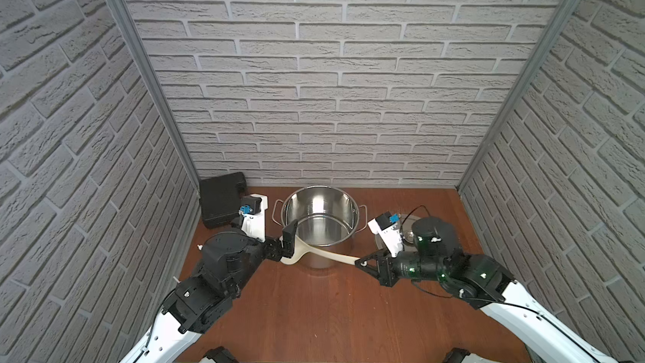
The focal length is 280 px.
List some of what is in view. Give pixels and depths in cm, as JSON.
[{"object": "black plastic tool case", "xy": [218, 191], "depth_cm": 113.4}]
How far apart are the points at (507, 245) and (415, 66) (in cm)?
68.9
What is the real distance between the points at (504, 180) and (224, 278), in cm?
101.6
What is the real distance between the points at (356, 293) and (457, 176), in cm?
72.8
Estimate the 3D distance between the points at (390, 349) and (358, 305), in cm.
15.7
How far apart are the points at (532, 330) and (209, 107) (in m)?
1.061
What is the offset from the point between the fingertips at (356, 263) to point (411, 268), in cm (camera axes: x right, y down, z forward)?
9.4, -0.8, -10.4
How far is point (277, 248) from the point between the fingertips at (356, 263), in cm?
20.1
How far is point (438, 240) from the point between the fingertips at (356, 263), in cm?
22.0
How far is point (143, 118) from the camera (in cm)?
87.6
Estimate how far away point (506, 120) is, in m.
0.973
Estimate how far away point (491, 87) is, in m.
0.918
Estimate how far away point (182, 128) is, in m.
1.037
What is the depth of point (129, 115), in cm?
80.5
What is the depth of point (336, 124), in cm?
103.9
